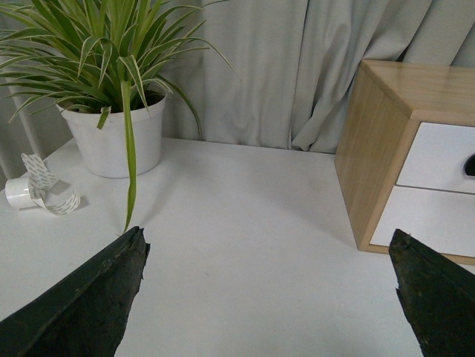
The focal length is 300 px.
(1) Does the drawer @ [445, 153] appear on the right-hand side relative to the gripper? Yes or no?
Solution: yes
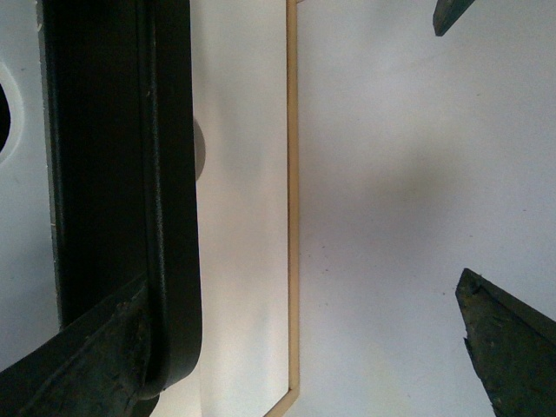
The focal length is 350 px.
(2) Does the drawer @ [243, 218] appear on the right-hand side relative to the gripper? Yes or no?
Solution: no
